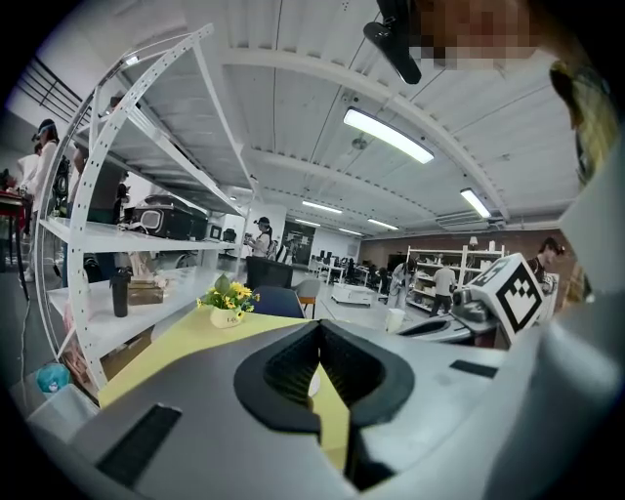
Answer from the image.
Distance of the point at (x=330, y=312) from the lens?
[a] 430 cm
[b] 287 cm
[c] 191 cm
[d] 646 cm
b
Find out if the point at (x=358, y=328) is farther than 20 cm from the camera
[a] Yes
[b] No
b
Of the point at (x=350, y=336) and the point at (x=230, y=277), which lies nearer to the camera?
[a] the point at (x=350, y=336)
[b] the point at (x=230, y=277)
a
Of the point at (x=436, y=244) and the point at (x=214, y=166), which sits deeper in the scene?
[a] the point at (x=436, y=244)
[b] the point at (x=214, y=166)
a
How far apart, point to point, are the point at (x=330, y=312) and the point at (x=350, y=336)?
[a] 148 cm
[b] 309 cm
b
